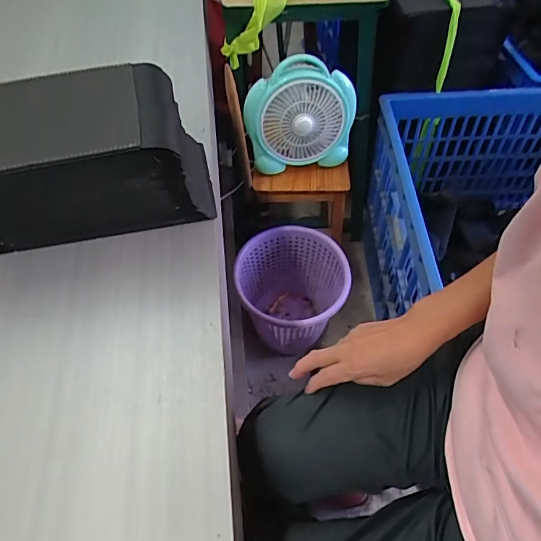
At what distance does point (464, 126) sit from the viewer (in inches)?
48.14

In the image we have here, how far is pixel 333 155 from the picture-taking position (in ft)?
3.55

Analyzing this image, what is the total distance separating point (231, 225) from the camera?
1.22 meters

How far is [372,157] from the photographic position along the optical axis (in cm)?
132.3

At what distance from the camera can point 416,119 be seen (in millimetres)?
1195

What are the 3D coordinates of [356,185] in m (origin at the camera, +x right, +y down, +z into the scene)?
(0.252, -0.250, 1.376)

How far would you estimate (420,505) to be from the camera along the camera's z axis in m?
0.54

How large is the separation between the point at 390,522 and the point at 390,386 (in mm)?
151

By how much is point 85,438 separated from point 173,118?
40.2 cm

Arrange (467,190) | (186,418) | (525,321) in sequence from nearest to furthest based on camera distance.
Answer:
(525,321) < (186,418) < (467,190)

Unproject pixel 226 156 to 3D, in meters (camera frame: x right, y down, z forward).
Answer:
(-0.141, -0.364, 1.505)

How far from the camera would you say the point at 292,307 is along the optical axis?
4.448 ft

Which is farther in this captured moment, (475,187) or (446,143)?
(475,187)

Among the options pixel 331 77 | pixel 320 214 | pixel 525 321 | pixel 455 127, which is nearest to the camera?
pixel 525 321

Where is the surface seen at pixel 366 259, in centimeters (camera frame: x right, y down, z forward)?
(28.3, -3.3, 137.9)

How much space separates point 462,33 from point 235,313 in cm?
87.0

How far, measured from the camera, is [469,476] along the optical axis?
463 mm

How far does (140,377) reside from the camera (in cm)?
48.8

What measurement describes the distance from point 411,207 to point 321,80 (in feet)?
1.07

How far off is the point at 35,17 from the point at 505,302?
937 mm

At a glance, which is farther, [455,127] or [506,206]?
[506,206]

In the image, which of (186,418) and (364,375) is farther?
(364,375)

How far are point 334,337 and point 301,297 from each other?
5.93 inches
